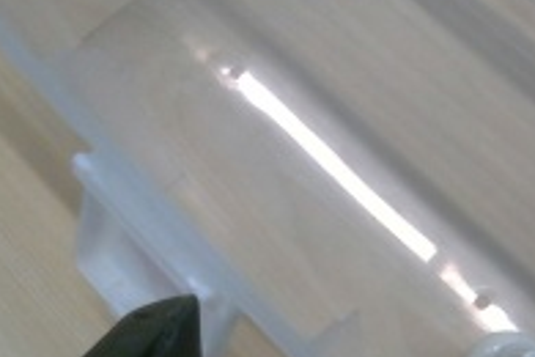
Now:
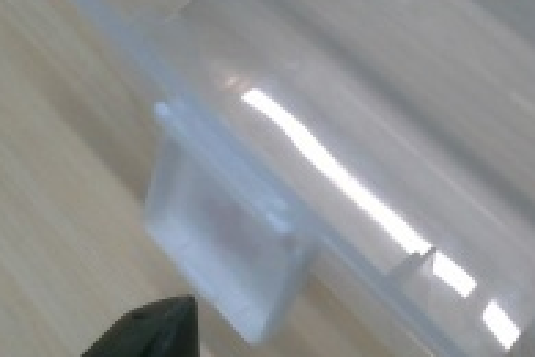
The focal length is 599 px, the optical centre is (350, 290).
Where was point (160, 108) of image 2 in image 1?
[80, 160]
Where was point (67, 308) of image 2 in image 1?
[6, 332]
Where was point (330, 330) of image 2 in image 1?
[272, 355]
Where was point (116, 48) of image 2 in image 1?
[49, 52]
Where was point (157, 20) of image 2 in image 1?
[92, 22]
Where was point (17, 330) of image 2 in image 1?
out of view
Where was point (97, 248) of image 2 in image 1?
[35, 269]
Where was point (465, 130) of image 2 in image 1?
[409, 147]
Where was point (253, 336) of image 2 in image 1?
out of view
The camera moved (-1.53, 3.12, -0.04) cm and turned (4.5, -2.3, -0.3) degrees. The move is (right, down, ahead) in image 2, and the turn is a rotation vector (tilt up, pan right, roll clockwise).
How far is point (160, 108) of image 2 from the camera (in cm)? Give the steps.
In image 1: (80, 160)
Lens distortion: small
Corrected for the turn = (80, 160) rotated by (-4.5, 2.3, 0.3) degrees = (112, 209)
Shift in y = 209 − 108 = 101 px
Pixels from centre = 209 − 290 = -81 px
Depth = (focal length × move down − pixels from centre × move ahead) / shift = (599 × 3.12 − (-81) × (-0.04)) / 101 = (1868.88 − 3.24) / 101 = 1865.64 / 101 = 18.5 cm
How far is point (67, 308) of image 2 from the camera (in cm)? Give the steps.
In image 1: (6, 332)
Lens distortion: small
Corrected for the turn = (6, 332) rotated by (-4.5, 2.3, 0.3) degrees = (34, 376)
Shift in y = 376 − 308 = 68 px
Pixels from centre = 376 − 290 = 86 px
Depth = (focal length × move down − pixels from centre × move ahead) / shift = (599 × 3.12 − 86 × (-0.04)) / 68 = (1868.88 − (-3.44)) / 68 = 1872.32 / 68 = 27.5 cm
